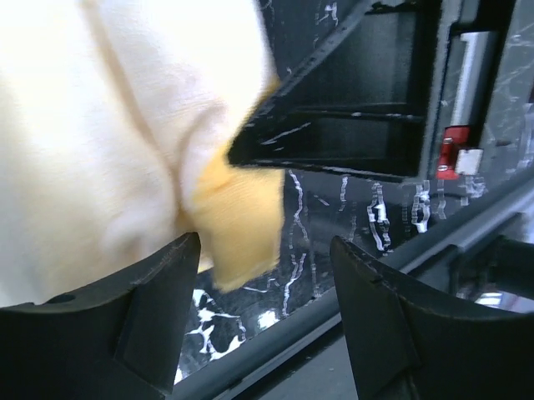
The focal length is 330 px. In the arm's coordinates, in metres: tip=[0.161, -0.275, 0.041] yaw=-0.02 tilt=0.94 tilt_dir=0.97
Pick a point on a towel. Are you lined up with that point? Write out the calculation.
Towel: pixel (128, 96)
Where the gripper would land if lowered straight down: (238, 235)
Offset right in the image: about -0.050 m
Offset up in the image: about 0.064 m
Image right, in the arm's axes = (cos(yaw), sin(yaw)) = (cos(-0.02), sin(-0.02)) = (1.000, -0.020)
Image up, in the arm's axes = (-sin(yaw), cos(yaw)) = (0.020, 1.000)
Move = offset right * image right + offset up * image up = -0.050 * (1.000, -0.020) + 0.064 * (0.020, 1.000) = (-0.049, 0.065) m
Target = tip + move = (0.161, -0.275) + (-0.049, 0.065) = (0.112, -0.210) m
Distance to move = sqrt((-0.049)^2 + 0.065^2) = 0.081 m
Lined up (within 0.02 m)? 0.081 >= 0.02, so no
